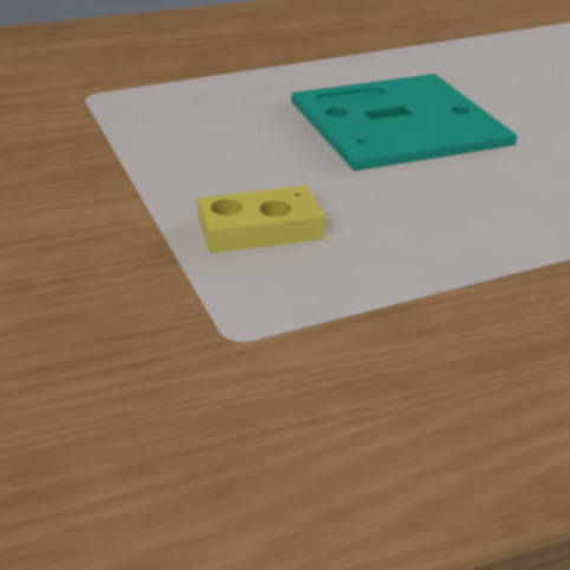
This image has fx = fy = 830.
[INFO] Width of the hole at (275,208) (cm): 2.2
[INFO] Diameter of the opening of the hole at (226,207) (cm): 2.2
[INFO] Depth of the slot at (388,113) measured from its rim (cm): 0.8
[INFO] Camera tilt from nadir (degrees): 54
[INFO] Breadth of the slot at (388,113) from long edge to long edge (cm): 1.9
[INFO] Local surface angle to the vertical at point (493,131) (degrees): 90
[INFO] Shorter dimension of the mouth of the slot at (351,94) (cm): 1.9
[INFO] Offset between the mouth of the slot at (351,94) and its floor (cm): 0.3
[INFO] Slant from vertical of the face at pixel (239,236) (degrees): 0
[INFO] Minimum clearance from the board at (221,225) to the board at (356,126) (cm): 6.7
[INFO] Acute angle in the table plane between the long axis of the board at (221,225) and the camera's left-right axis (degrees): 15
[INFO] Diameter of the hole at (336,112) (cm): 2.0
